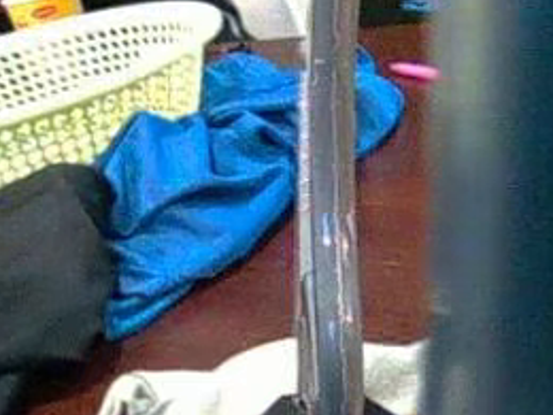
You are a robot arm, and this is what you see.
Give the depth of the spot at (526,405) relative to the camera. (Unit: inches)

Somewhere near 2.9in.

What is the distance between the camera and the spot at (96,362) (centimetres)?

That's 41.3cm.

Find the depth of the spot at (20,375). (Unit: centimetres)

Maybe 39.3cm.

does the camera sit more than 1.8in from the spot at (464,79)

yes

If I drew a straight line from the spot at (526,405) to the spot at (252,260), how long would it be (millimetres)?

About 405mm apart.

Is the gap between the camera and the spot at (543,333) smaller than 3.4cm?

no

